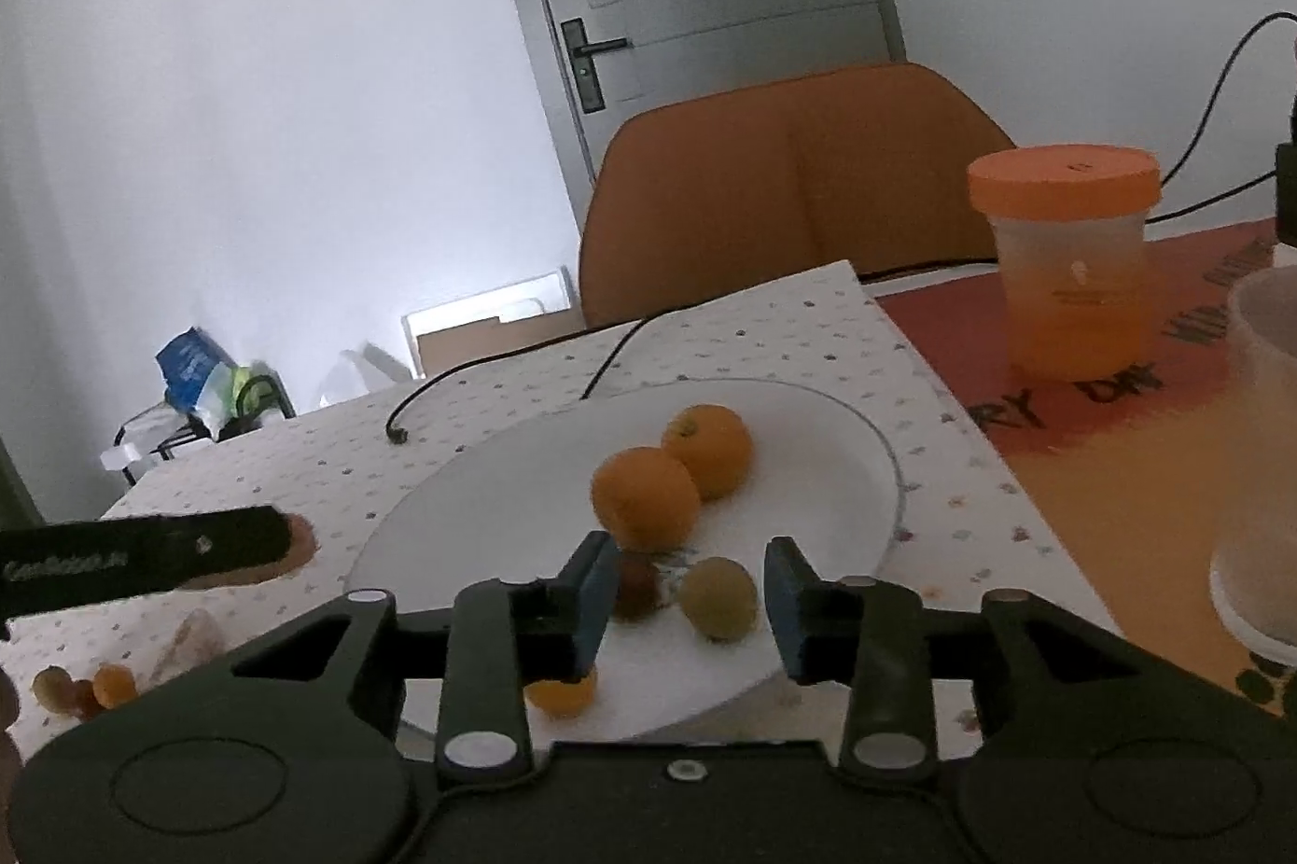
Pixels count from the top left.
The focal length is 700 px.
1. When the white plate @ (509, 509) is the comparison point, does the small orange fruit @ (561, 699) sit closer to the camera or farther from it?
Closer.
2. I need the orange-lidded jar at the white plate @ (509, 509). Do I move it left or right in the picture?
Left.
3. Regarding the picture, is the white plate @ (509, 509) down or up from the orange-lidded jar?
Down.
